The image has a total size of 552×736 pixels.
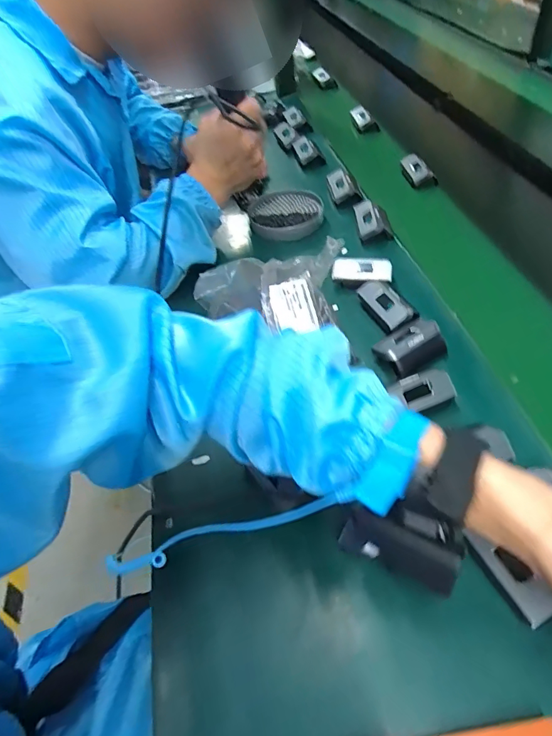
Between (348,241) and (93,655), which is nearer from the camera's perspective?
(93,655)

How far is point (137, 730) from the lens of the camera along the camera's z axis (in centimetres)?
41.9

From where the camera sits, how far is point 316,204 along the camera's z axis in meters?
0.68

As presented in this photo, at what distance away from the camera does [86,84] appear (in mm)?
598

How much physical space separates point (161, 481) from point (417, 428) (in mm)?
271

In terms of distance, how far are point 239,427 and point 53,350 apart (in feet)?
0.35

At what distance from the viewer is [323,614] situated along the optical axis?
32.9cm

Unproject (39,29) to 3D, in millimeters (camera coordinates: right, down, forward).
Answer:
(-274, -405, 556)

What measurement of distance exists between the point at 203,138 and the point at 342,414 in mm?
564

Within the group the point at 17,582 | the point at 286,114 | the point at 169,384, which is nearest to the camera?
the point at 169,384

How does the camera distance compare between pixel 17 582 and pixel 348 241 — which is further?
pixel 17 582

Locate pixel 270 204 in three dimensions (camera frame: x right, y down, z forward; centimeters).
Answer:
(-0.1, -26.3, 69.8)

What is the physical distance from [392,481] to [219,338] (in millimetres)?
133

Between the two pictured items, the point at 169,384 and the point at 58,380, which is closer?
the point at 58,380

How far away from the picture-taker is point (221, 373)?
267 millimetres

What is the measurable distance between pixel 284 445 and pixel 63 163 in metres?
0.45

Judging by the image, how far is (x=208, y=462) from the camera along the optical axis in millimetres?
431

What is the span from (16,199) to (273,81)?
0.74 metres

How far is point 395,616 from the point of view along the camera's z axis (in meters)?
0.32

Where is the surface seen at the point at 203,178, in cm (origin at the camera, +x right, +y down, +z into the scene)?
(-9.5, -27.0, 63.0)

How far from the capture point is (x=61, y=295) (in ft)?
0.90

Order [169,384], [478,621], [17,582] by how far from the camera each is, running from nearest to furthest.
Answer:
[169,384], [478,621], [17,582]

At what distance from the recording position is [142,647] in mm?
473
